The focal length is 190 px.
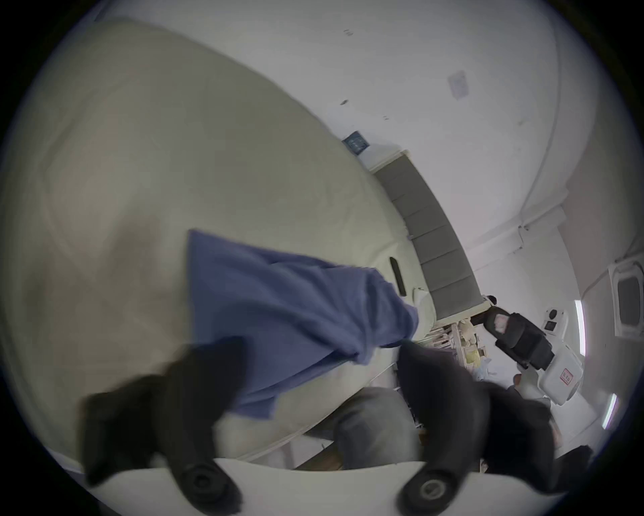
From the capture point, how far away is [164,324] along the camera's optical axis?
9.8 centimetres

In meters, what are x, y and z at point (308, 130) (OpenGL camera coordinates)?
(-0.048, 0.434, -0.550)

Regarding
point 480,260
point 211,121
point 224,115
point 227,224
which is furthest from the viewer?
point 480,260

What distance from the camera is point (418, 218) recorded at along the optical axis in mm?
1044

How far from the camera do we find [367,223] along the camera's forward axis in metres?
0.577

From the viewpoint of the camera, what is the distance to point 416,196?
107.9cm

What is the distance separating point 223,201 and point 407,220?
111.4 centimetres

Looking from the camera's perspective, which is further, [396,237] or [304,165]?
[396,237]

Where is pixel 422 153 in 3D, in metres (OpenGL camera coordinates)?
(0.828, 0.876, -1.281)

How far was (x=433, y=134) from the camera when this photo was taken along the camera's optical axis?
3.641ft

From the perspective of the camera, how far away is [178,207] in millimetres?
138

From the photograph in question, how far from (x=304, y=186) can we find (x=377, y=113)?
1.047 m

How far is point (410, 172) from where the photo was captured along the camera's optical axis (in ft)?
3.715

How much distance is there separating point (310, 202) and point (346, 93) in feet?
3.104

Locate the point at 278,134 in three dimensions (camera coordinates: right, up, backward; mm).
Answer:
(-97, 273, -356)

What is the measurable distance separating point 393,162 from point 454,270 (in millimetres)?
870

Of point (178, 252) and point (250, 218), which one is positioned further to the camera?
point (250, 218)

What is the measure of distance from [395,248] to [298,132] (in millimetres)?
575

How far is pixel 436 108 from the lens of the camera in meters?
0.891

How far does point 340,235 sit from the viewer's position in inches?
15.35

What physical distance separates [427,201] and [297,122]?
35.62 inches

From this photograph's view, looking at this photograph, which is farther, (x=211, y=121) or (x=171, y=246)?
(x=211, y=121)

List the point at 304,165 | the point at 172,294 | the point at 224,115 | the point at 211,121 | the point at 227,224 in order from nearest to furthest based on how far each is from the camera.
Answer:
the point at 172,294
the point at 227,224
the point at 211,121
the point at 224,115
the point at 304,165
